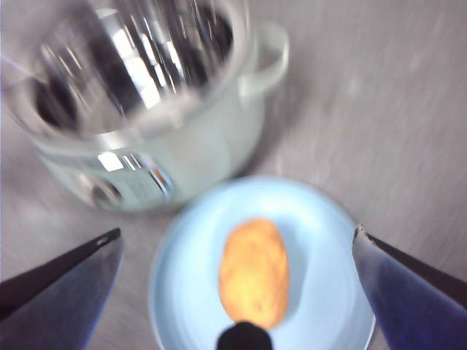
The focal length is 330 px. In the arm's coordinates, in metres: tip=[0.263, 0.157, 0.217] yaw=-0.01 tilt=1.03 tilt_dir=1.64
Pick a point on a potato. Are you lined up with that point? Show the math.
Potato: pixel (253, 278)
Where the gripper would land if lowered straight down: (261, 329)
Offset right in the picture ≈ -0.003 m
Offset up in the picture ≈ 0.032 m
Picture right, in the arm's axes = (cos(yaw), sin(yaw)) = (cos(-0.01), sin(-0.01)) = (1.000, -0.010)
Picture up, in the arm's axes = (-sin(yaw), cos(yaw)) = (0.010, 1.000)
Move = offset right × picture right + offset up × picture up = -0.003 × (1.000, -0.010) + 0.032 × (0.010, 1.000) = (-0.003, 0.032) m
New position = tip + move = (0.263, 0.157) + (-0.003, 0.032) = (0.260, 0.189) m
Distance to move = √((-0.003)² + 0.032²) = 0.032 m
Lined up (within 0.02 m)? 0.032 ≥ 0.02, so no
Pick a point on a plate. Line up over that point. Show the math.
Plate: pixel (330, 315)
Where the gripper would land if lowered straight down: (261, 329)
Offset right in the picture ≈ 0.059 m
Offset up in the picture ≈ 0.017 m
Picture right, in the arm's axes = (cos(yaw), sin(yaw)) = (cos(-0.01), sin(-0.01)) = (1.000, -0.010)
Picture up, in the arm's axes = (-sin(yaw), cos(yaw)) = (0.010, 1.000)
Move = offset right × picture right + offset up × picture up = 0.059 × (1.000, -0.010) + 0.017 × (0.010, 1.000) = (0.059, 0.016) m
New position = tip + move = (0.263, 0.157) + (0.059, 0.016) = (0.322, 0.173) m
Distance to move = √(0.059² + 0.016²) = 0.061 m
Lined up already (within 0.02 m)? 0.061 ≥ 0.02, so no
